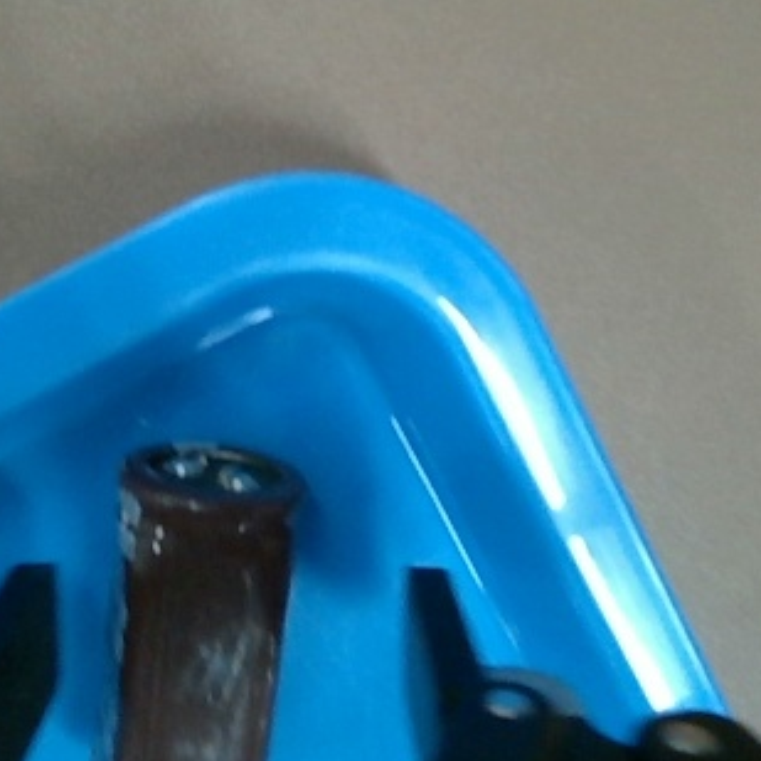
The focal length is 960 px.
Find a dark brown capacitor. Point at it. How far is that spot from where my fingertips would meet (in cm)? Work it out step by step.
Where the fingertips would meet: pixel (228, 644), depth ≈ 16.4 cm
Dark brown capacitor: pixel (195, 656), depth ≈ 13.8 cm
Ahead = object depth - fingertip depth = 13.8 - 16.4 = -2.6 cm
Right of the fingertips ≈ -0.3 cm
Down from the fingertips ≈ -0.8 cm
Total distance = sqrt(ahead^2 + right^2 + down^2) = sqrt((-2.6)^2 + (-0.3)^2 + (-0.8)^2) = 2.7 cm
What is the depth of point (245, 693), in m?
0.14
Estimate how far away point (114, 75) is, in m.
0.15
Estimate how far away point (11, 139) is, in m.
0.15
